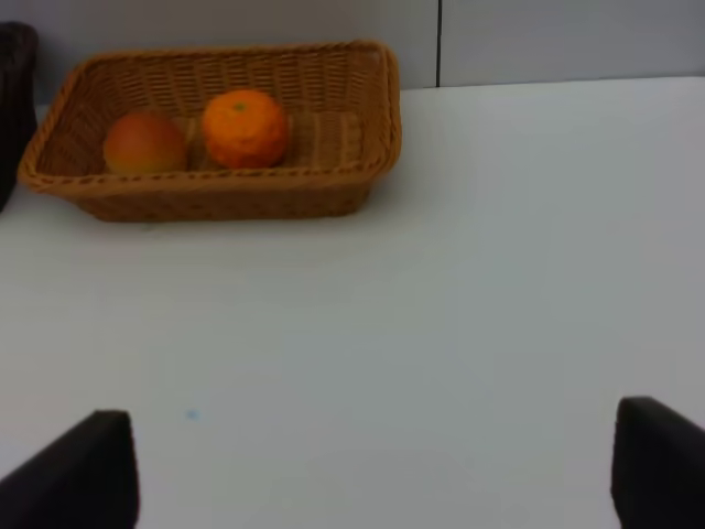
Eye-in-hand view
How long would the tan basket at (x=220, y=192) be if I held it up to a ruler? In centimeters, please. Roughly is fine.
30
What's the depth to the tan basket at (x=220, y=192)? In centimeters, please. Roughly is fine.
51
